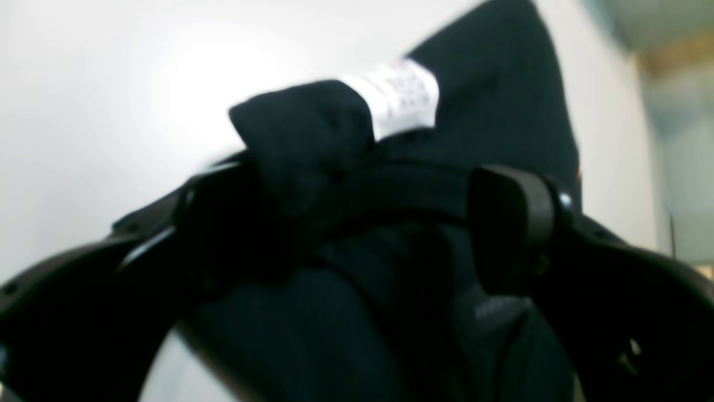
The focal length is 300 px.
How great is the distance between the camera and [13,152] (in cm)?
8.3

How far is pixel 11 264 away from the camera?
7.9 centimetres
